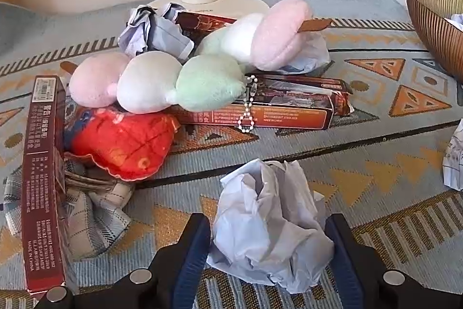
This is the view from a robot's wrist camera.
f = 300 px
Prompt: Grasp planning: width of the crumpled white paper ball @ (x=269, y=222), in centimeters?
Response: 3.9 cm.

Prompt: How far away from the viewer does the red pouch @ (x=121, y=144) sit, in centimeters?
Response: 15.4 cm.

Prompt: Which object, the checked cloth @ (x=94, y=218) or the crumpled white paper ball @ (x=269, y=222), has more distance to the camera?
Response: The checked cloth.

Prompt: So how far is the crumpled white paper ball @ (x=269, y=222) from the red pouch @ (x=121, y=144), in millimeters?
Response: 105 mm.

